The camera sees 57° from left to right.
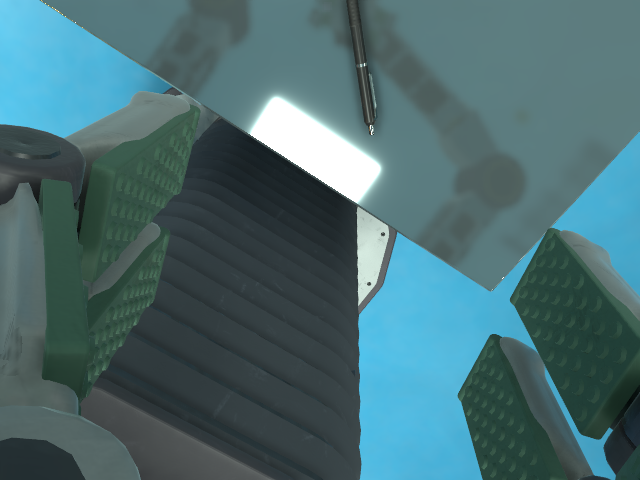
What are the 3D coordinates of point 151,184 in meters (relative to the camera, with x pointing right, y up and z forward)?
(-0.031, 0.010, 0.107)

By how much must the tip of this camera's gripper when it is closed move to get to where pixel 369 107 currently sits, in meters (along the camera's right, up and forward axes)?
(0.037, 0.121, 0.361)

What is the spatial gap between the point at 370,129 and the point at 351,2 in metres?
0.10

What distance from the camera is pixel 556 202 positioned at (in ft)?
1.73

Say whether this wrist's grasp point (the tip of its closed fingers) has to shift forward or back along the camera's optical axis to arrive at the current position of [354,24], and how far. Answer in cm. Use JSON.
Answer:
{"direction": "forward", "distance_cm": 33.5}

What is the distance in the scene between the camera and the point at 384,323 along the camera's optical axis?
1.52 m

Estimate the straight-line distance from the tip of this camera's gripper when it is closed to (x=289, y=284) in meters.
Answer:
0.49

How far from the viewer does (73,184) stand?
8.0cm

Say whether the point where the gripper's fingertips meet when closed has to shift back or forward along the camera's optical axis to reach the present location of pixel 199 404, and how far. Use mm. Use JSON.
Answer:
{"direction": "forward", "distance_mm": 285}

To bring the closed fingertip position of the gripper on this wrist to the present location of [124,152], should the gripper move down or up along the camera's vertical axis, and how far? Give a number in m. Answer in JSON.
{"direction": "up", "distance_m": 0.024}

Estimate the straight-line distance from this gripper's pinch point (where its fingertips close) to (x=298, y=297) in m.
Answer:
0.48

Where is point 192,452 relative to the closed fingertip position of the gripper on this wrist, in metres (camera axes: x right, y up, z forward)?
(-0.085, -0.124, 0.246)

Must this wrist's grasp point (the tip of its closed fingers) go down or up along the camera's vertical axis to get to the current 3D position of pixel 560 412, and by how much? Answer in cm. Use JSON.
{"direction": "down", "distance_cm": 2.5}

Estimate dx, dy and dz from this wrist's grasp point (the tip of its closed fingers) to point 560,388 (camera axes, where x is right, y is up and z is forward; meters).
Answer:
(0.040, -0.017, -0.019)

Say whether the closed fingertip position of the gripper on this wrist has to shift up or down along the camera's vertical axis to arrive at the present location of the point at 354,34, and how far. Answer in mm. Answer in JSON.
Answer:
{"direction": "up", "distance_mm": 173}

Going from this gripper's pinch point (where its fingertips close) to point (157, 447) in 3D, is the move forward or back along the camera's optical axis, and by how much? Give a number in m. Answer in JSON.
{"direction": "forward", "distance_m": 0.246}

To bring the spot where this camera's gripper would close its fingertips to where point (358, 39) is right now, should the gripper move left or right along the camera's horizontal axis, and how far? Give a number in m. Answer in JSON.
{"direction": "right", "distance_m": 0.026}

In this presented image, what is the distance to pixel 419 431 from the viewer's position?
1662 mm
